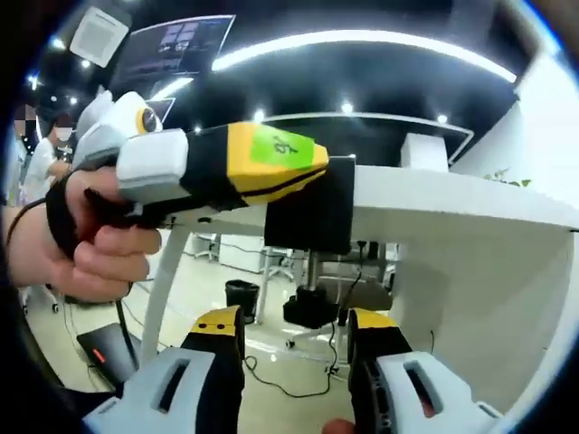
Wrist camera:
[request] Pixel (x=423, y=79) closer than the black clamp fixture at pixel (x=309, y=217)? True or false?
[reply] false
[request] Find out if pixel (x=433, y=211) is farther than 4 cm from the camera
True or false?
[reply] true
